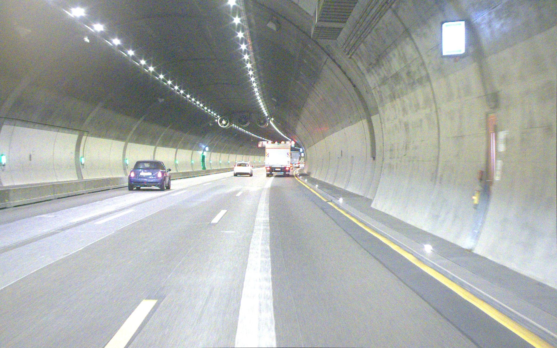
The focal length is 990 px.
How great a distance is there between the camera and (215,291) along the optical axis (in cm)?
1145

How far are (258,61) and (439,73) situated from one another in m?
43.4

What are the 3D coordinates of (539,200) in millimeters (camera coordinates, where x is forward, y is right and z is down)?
(12859, 3395, 385)

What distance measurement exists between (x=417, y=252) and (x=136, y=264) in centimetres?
471

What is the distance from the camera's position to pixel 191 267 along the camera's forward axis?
549 inches

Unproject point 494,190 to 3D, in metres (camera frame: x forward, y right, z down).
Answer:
(15.79, 3.45, 0.32)

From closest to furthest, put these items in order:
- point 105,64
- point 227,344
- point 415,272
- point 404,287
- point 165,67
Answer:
1. point 227,344
2. point 404,287
3. point 415,272
4. point 105,64
5. point 165,67

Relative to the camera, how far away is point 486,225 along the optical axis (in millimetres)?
15727

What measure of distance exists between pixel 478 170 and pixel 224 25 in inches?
1279

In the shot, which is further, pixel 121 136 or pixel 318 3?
pixel 121 136

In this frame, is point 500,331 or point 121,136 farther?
point 121,136

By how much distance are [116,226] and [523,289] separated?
39.8ft

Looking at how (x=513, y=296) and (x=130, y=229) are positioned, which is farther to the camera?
(x=130, y=229)

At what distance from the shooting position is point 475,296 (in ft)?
36.3

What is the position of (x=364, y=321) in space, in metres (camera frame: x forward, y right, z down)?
(9.37, 0.83, 1.42)

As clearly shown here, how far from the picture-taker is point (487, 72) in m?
15.6

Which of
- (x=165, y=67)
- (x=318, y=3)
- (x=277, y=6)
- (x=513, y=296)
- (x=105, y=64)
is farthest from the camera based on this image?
(x=165, y=67)

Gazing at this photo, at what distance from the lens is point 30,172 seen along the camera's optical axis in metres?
51.5

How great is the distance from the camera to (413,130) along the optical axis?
24.9 meters

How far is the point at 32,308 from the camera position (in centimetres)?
994

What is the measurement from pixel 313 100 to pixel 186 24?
1756 cm

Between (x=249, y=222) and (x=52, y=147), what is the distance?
116 ft

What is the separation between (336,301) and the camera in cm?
1070
